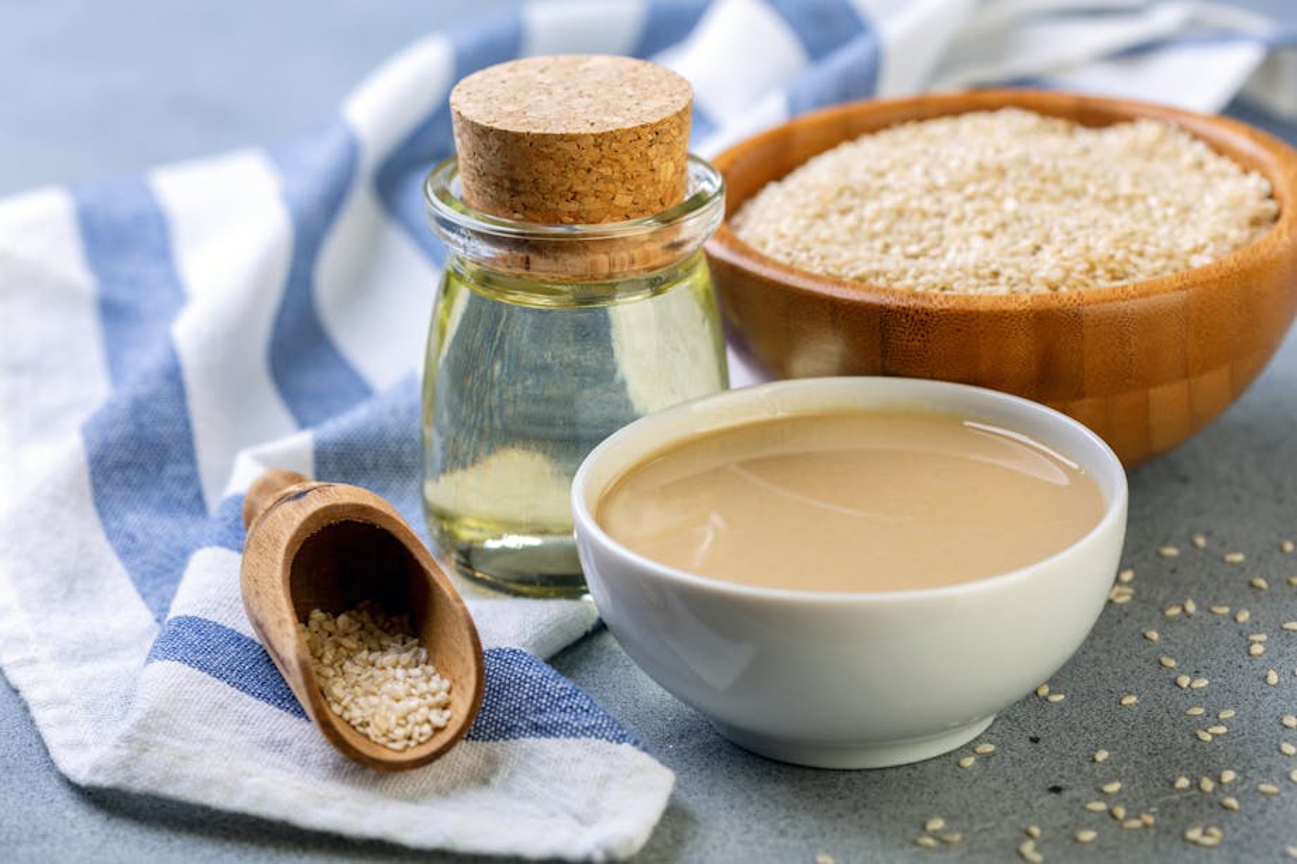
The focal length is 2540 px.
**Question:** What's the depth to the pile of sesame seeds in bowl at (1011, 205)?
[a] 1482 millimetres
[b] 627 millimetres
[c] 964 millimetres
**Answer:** b

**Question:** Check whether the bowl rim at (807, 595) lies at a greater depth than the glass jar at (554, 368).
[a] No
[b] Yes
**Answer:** a

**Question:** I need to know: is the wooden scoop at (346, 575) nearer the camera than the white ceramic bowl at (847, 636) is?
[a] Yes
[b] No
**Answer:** b

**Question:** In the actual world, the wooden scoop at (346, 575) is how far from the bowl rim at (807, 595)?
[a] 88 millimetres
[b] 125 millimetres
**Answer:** b

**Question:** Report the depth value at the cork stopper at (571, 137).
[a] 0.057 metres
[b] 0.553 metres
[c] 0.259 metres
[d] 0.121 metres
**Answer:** b

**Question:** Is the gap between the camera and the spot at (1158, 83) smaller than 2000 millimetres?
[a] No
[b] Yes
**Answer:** b

